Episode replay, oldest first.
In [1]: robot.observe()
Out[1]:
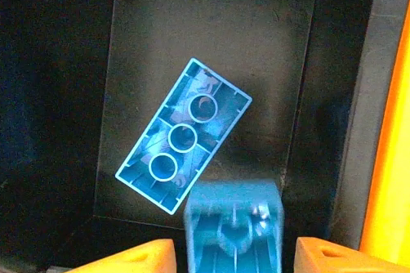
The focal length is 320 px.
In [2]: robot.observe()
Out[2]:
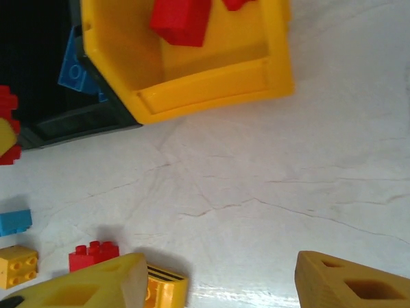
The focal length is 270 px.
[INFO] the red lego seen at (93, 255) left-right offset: 10.9 cm to the left
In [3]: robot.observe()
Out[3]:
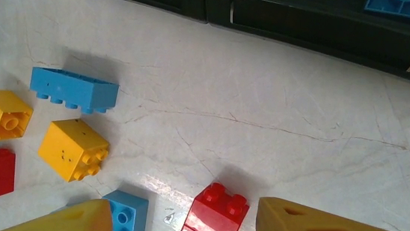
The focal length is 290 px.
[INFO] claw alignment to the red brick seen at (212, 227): 1.9 cm to the right, then 7.3 cm down
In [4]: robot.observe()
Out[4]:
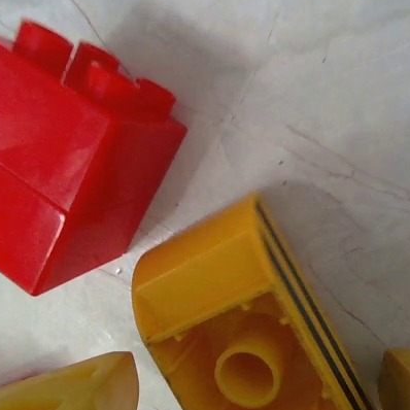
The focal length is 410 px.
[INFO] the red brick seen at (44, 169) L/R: left
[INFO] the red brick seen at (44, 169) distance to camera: 7.1 cm
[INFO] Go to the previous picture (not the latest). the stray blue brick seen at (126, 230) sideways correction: 4.0 cm to the left
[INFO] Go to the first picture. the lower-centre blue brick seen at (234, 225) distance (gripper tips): 3.6 cm
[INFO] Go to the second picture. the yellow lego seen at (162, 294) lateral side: left
